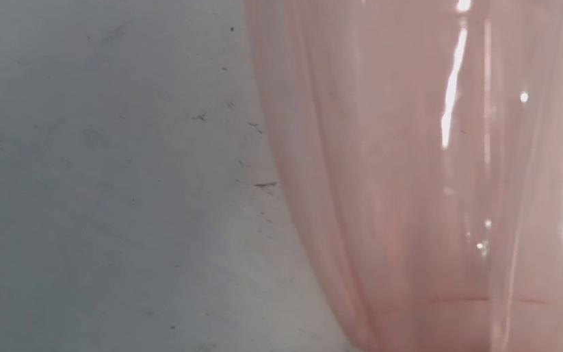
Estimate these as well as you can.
Taking depth into account, what's the distance between the spot at (258,142) and the spot at (267,174)? (in cm) -> 0.9 centimeters
Taking depth into account, what's the distance between the spot at (225,234) and the spot at (48,337)? (in cm) -> 4.3 centimeters
Taking depth into account, what's the distance between the spot at (163,292) and the spot at (83,101)? (in cm) -> 5.5 centimeters
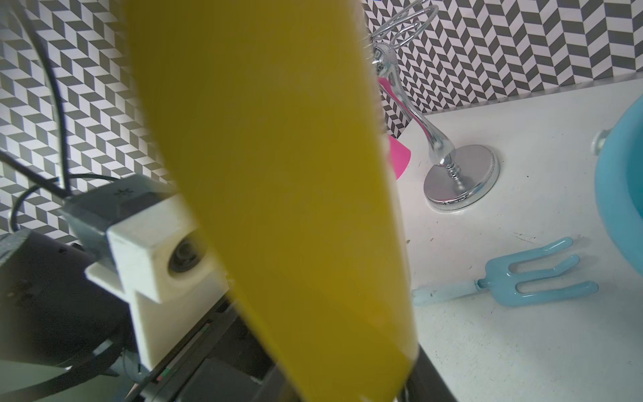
Taking depth into account, what's the distance between the spot at (577,106) and the spot at (584,259)? (in cm) -> 25.7 centimeters
Taking depth into account, what's the distance between the spot at (504,70) and the spot at (444,345)? (in cm) -> 52.7 centimeters
Taking depth into account, what's the distance between the spot at (436,351) and the spot at (440,98)? (in cm) -> 62.9 centimeters
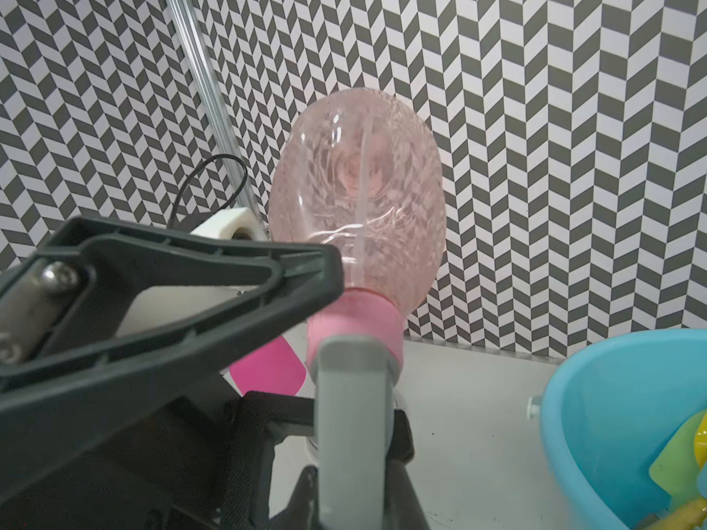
Taking depth into account, what's the distance between the spot at (214,528) and the spot at (282,1)? (in cm) -> 65.2 centimeters
Taking depth into account, what's the distance between the spot at (438,514) and the spot at (569,497)? (in cm) -> 21.2 centimeters
Taking depth into account, what's the distance between the spot at (36,38) and the spot at (526,525)? (in cm) -> 85.0 centimeters
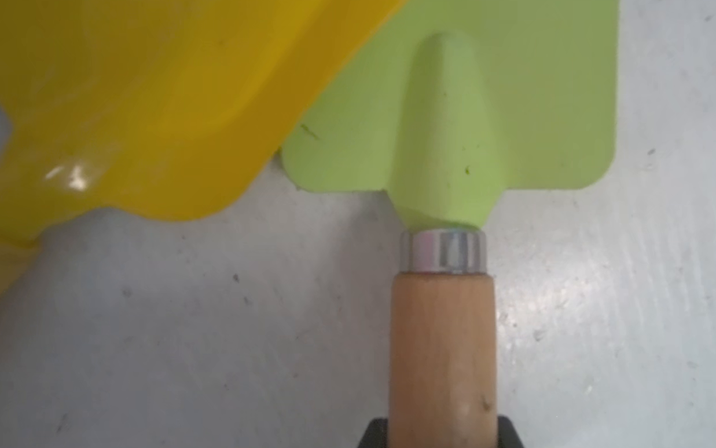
Taking depth into account, what's the distance between the spot at (397,44) and the spot at (579,389)? (in cm) -> 10.2 centimeters
Taking depth into account, what's the distance between the spot at (206,266) and the spot at (591,444)? (in cm) -> 11.8 centimeters
Taking depth into account, what's the distance between the spot at (458,26) and the spot at (483,99)? (in cm) -> 1.6 centimeters
